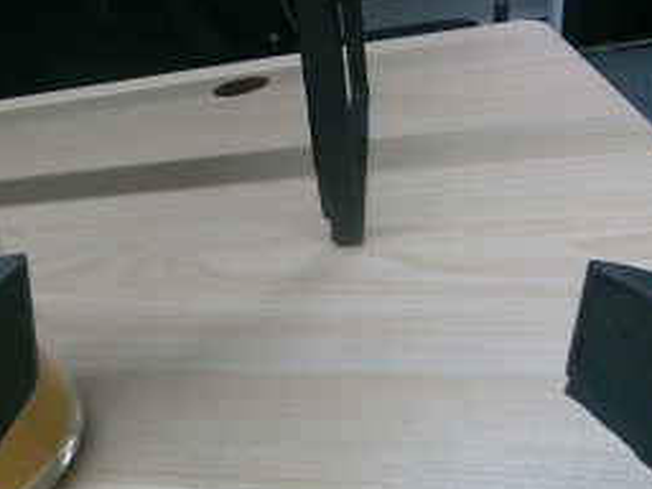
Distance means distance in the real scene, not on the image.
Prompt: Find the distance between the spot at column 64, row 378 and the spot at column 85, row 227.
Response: 168 millimeters

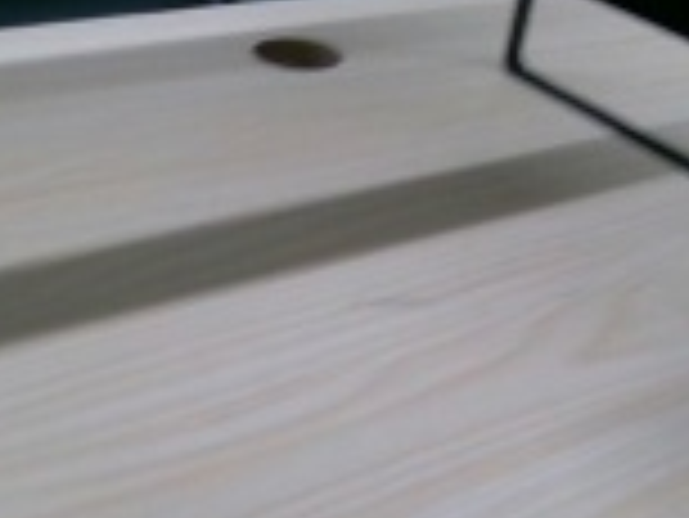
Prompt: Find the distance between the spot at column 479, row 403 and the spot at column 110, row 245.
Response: 139 millimeters

